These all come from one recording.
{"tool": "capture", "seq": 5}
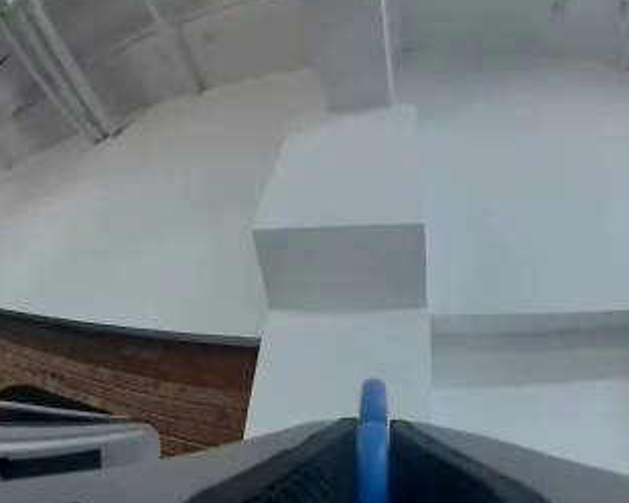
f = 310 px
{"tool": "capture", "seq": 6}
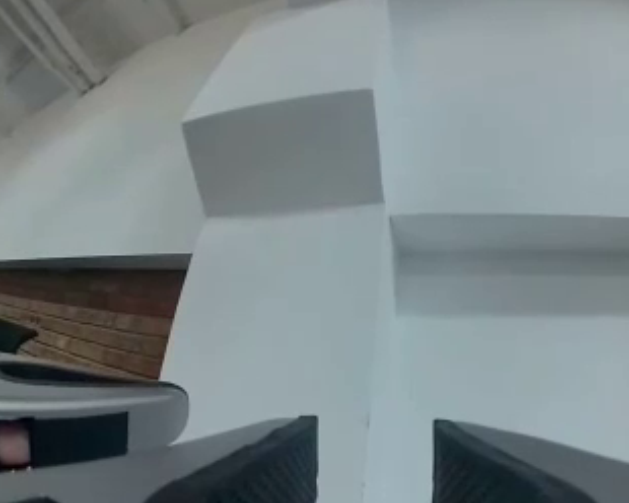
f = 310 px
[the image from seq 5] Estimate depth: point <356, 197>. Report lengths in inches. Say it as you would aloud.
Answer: Twenty-eight inches.
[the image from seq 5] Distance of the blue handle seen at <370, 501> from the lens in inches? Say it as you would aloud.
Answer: Three inches.
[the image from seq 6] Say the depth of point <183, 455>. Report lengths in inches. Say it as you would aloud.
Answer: Three inches.
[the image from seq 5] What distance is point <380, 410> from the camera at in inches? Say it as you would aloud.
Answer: Four inches.
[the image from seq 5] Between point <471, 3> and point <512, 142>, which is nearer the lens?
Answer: Point <512, 142>.
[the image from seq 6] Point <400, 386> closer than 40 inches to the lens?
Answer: Yes.
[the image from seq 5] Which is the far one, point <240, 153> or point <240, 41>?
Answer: Point <240, 41>.
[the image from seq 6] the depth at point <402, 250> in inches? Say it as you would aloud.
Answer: Twenty-six inches.
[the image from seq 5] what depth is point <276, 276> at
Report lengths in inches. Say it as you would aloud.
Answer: Thirty inches.
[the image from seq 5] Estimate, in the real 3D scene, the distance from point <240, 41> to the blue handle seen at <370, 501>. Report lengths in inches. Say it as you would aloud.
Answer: Eighty-seven inches.
